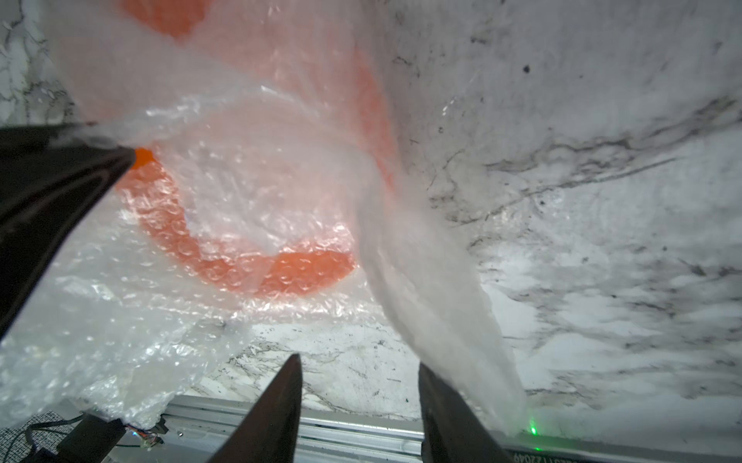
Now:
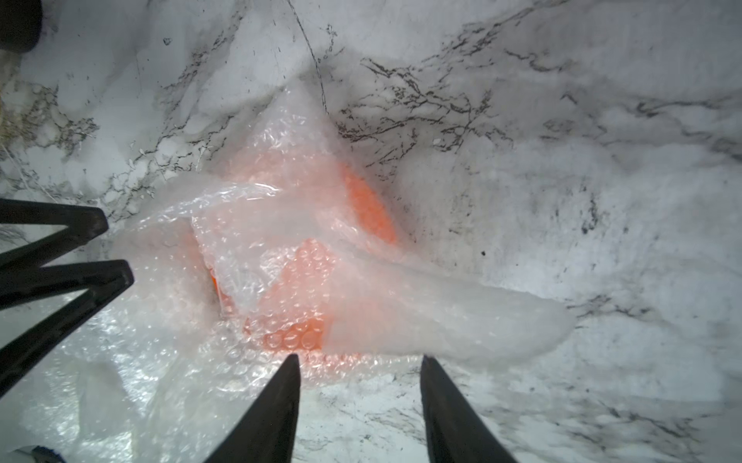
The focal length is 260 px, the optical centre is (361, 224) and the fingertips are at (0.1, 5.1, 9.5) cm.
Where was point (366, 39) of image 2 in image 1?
out of view
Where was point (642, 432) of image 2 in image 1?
[733, 288]
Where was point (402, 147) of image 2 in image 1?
out of view
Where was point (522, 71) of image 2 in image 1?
out of view
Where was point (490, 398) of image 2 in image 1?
[526, 280]
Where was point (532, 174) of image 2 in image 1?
out of view
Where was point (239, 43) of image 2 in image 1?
out of view
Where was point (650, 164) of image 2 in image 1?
out of view
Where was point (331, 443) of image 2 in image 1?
[343, 353]
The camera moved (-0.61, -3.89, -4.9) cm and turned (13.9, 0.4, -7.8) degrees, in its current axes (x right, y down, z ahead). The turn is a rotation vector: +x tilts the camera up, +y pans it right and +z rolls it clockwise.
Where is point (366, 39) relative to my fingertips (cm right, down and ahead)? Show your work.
Match in image 1: out of view, so can't triangulate
Estimated depth ~ 16.1 cm
Right of the camera ~ 0.3 cm
Down from the camera ~ -10.7 cm
From the fingertips = (right, down, depth) - fingertips = (0.3, -10.7, 16.1) - (0.1, 5.1, 9.5) = (0.2, -15.8, 6.6) cm
If I closed now, would that point be between the fingertips? no
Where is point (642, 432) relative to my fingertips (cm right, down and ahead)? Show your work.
Match in image 1: (733, 288)
Lens distortion: small
Corrected for the turn = (733, 288) rotated by (-13.9, -0.4, 7.8) degrees = (755, 418)
Parallax in x = 755 - 642 = 113 px
Pixels from centre = 755 - 361 = 394 px
Depth = (focal length * move right - pixels from centre * move ahead) / parallax = (260 * (-0.61) - 394 * (-4.9)) / 113 = (-158.6 - (-1930.6)) / 113 = 1772 / 113 = 15.7 cm
Right of the camera ~ 17.0 cm
Down from the camera ~ 11.8 cm
From the fingertips = (right, down, depth) - fingertips = (17.0, 11.8, 15.7) - (0.1, 5.1, 9.5) = (16.9, 6.7, 6.2) cm
If I closed now, would that point be between the fingertips? no
